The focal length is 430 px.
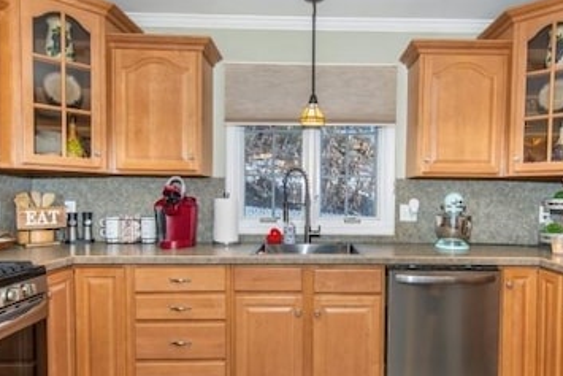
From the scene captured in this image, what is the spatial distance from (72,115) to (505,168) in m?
2.57

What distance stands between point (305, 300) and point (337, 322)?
213 mm

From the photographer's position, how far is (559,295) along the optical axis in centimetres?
205

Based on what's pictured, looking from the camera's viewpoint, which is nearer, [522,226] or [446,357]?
[446,357]

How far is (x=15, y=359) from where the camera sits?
1847 millimetres

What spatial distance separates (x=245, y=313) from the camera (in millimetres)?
2341

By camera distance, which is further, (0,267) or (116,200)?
(116,200)

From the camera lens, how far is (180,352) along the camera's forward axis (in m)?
2.35

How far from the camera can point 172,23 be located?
3079 mm

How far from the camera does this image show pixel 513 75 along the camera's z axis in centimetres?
249

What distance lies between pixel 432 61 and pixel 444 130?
17.1 inches

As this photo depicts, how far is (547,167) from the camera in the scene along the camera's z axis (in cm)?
234

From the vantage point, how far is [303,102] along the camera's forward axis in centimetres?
300

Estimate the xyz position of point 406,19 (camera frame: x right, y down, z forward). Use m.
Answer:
(0.87, -1.15, 2.97)

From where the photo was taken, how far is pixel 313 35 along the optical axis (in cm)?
281

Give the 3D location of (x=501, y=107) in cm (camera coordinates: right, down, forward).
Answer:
(135, -49, 255)

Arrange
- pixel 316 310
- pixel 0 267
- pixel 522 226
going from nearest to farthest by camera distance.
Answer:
1. pixel 0 267
2. pixel 316 310
3. pixel 522 226

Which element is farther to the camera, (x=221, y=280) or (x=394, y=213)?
(x=394, y=213)

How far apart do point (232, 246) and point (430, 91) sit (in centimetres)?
157

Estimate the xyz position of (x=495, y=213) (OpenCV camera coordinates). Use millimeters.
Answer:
(1494, 179, 2874)

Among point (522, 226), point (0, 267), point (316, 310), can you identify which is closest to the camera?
point (0, 267)

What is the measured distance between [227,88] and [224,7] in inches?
19.9

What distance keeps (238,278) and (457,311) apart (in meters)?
1.19
